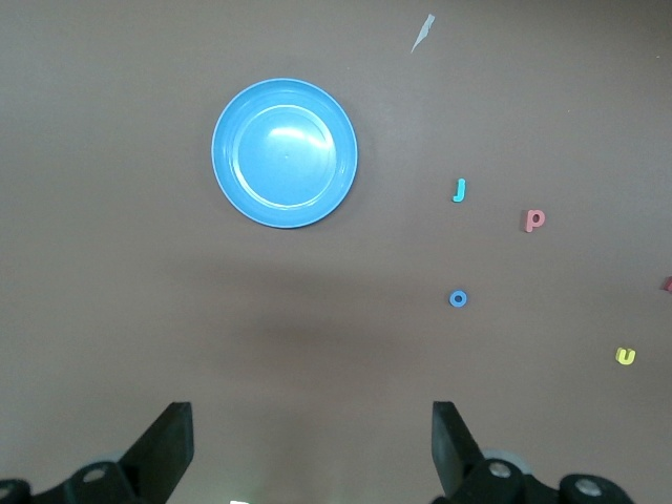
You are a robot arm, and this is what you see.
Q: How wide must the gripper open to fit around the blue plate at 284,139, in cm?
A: 19.8 centimeters
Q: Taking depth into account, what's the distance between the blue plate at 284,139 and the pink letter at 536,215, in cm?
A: 37.6 centimeters
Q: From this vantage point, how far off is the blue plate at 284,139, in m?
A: Somewhere near 0.565 meters.
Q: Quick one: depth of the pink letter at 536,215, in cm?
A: About 58.5 centimeters from the camera.
